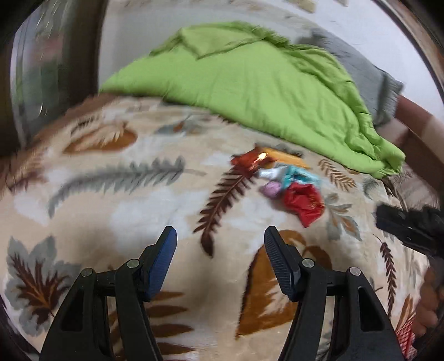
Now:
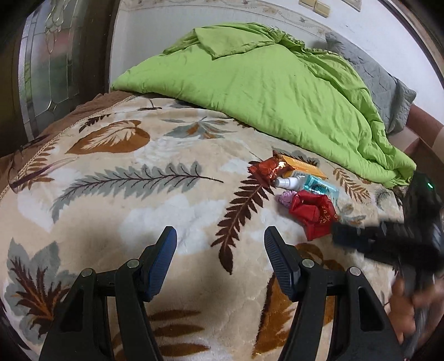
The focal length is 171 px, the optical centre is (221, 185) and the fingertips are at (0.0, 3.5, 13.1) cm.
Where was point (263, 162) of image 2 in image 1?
[244, 155]
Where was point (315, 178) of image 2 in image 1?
[297, 168]
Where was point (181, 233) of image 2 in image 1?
[165, 222]
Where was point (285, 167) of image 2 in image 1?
[266, 158]
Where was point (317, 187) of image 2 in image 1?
[298, 176]
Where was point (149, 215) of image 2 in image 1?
[136, 207]
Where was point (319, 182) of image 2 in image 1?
[301, 171]
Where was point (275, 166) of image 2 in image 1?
[256, 157]
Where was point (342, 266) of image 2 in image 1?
[326, 253]
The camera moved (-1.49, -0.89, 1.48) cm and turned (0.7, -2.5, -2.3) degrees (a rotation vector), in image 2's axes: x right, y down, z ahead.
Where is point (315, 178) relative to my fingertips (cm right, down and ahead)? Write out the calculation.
In image 1: (297, 168)
Lens distortion: too large to triangulate
Depth ≈ 25.7 cm
Right of the camera ≈ 15.9 cm
Down from the camera ≈ -1.0 cm
From the fingertips = (right, down, depth) − fingertips = (15.9, -1.0, 25.7) − (0.0, 3.5, 13.1) = (15.9, -4.5, 12.6) cm
Between the fingers? no
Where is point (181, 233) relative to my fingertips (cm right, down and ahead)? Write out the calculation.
In image 1: (165, 222)
Lens distortion: too large to triangulate
Depth ≈ 17.1 cm
Right of the camera ≈ -4.2 cm
Down from the camera ≈ 5.1 cm
From the fingertips = (right, down, depth) − fingertips = (-4.2, 5.1, 17.1) − (0.0, 3.5, 13.1) = (-4.2, 1.6, 4.0) cm
Between the fingers? no
